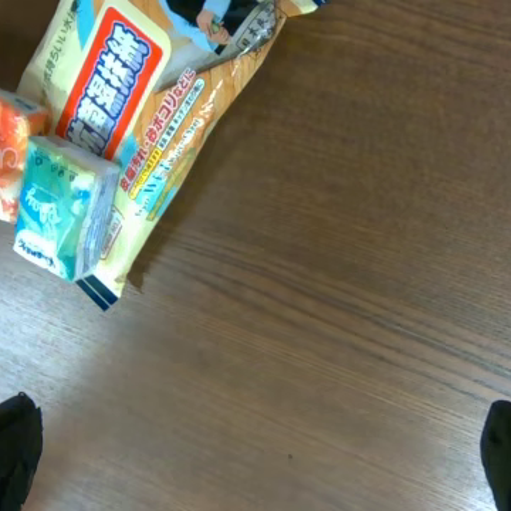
Query: In this picture, the teal packet at pixel (x=70, y=186) is left of the gripper or right?
Result: Left, judging by the image.
Query: The teal packet at pixel (x=70, y=186) — depth?
Result: Its depth is about 25.0 cm.
